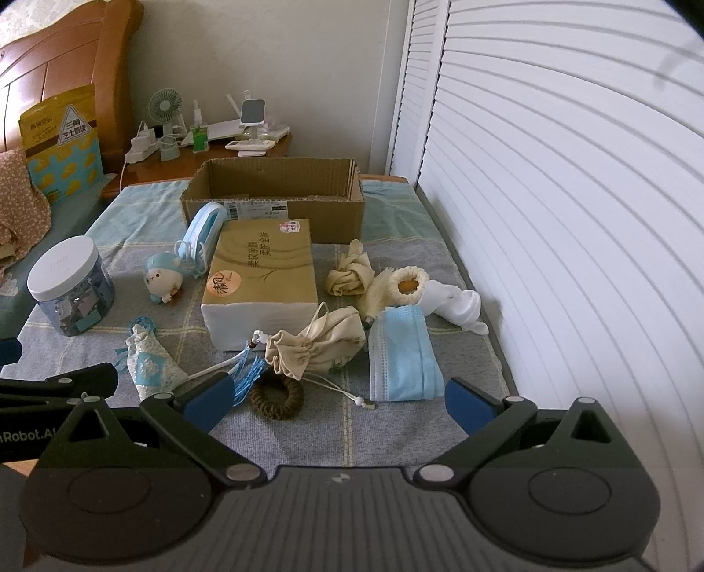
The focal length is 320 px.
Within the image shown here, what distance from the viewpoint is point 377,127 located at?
969 mm

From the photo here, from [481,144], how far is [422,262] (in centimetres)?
17.2

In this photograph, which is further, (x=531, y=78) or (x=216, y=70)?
(x=216, y=70)

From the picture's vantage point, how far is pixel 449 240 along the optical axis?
1.515 feet

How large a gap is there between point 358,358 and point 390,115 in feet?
3.043

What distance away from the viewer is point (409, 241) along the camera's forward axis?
421 mm

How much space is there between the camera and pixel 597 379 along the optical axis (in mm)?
178

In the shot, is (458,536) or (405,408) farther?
(405,408)

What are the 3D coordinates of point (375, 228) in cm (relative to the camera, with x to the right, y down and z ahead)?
(4.7, -10.2, 43.7)

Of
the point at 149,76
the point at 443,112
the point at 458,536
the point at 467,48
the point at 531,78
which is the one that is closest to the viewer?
the point at 458,536

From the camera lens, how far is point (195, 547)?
0.034 meters

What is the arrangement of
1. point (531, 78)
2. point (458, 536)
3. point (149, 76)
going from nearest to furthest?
point (458, 536) → point (531, 78) → point (149, 76)

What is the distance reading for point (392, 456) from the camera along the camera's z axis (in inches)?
8.90

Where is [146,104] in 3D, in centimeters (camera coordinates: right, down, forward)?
(-66.9, -68.0, 82.4)

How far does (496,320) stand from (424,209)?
0.248 metres

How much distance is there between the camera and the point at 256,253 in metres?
0.291

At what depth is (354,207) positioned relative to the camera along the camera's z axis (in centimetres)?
37.3

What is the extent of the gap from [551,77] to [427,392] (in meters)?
0.303

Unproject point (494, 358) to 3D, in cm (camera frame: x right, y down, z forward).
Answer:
(15.2, 5.5, 29.9)

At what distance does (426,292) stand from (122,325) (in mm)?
316

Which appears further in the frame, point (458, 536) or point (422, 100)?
point (422, 100)

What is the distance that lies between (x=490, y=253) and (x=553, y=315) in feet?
0.431

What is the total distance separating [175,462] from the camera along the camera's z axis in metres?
0.055
